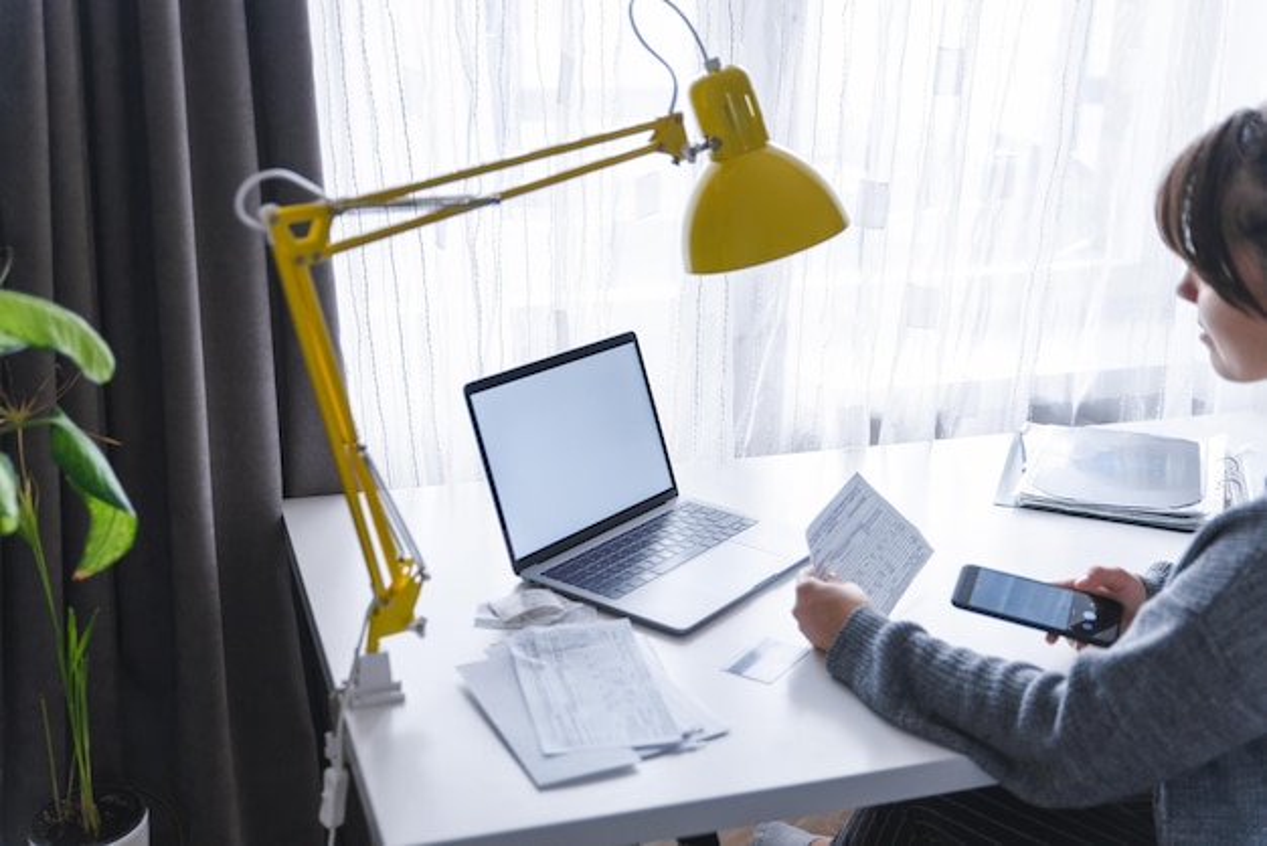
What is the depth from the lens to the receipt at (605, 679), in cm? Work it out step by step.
Edges: (510, 637), (681, 742)
Physical span parallel to the image plane ≈ 18.4 cm
Span in pixels = √((681 − 510)² + (742 − 637)²) = 201 px
Focal length ≈ 1340 px
Depth = focal length × physical span / span in pixels = 1340 × 18.4 / 201 = 122.7 cm
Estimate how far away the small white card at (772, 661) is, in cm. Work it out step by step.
Edges: (724, 669), (810, 648)
Physical span parallel to the image plane ≈ 8.5 cm
Span in pixels = √((810 − 724)² + (669 − 648)²) = 89 px
Depth = focal length × physical span / span in pixels = 1340 × 8.5 / 89 = 128.0 cm
